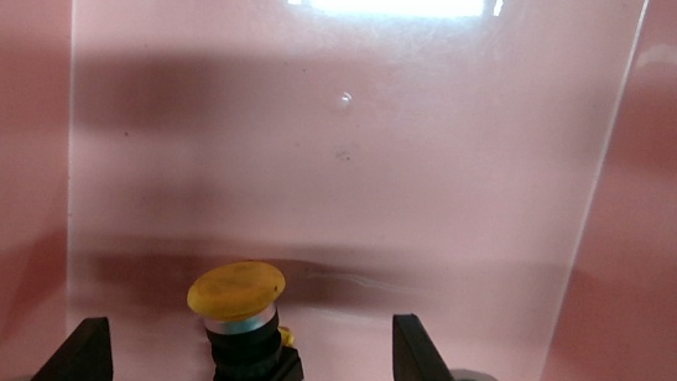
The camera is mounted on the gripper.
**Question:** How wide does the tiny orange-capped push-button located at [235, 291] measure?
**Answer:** 3.8 centimeters

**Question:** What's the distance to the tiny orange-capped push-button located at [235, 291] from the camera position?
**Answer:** 18.2 centimeters

